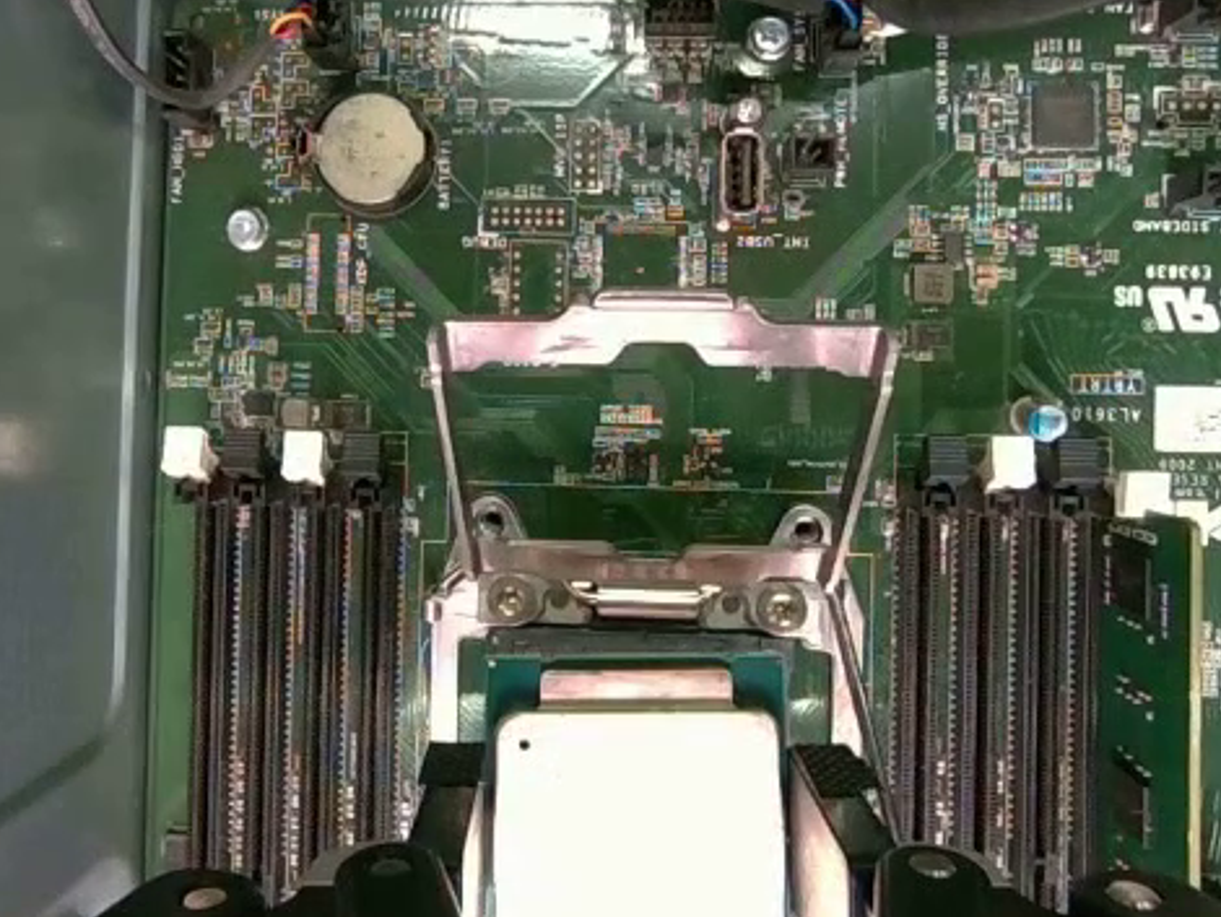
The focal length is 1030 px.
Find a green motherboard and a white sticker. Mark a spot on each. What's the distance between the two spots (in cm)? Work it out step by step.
Green motherboard: pixel (1100, 227), depth ≈ 17.9 cm
White sticker: pixel (1193, 414), depth ≈ 17.7 cm
Offset in the image plane ≈ 3.6 cm
Depth offset = 17.9 - 17.7 = 0.2 cm
Total distance = √(offset in the image plane² + depth offset²) = √(3.6² + 0.2²) = 3.6 cm
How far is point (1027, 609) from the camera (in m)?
0.17
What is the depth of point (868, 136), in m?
0.18
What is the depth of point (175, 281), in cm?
19.0
